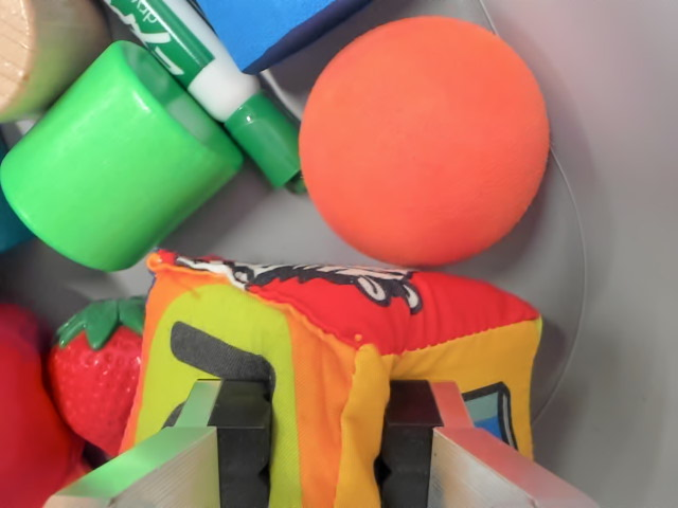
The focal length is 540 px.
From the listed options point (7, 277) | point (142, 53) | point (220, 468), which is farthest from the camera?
point (7, 277)

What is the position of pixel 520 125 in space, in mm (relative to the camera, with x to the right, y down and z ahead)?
(37, -27, 114)

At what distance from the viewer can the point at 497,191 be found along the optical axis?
0.115m

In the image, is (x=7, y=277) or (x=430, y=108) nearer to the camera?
(x=430, y=108)

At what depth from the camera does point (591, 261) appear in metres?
0.151

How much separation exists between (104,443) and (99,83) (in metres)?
0.092

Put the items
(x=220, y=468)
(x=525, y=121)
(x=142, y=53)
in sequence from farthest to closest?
(x=142, y=53) → (x=525, y=121) → (x=220, y=468)

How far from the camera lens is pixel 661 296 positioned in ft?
0.425

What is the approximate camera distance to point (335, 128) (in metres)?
0.117

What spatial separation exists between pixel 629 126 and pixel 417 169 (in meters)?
0.045

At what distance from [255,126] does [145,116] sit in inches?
1.26

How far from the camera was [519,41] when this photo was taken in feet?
0.427

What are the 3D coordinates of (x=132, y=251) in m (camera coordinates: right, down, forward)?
(-0.057, -0.001, 0.144)

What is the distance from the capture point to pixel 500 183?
114 mm

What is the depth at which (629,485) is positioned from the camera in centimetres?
13.4

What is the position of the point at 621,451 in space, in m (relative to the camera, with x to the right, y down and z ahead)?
(0.071, 0.051, 0.139)

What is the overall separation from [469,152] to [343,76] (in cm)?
3.2

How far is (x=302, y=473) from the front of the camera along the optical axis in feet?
0.316

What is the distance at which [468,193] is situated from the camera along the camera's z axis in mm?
113

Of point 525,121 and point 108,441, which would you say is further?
point 108,441

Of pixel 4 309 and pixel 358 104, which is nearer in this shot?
pixel 358 104

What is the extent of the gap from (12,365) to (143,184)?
0.184ft

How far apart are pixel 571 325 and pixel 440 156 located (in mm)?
81
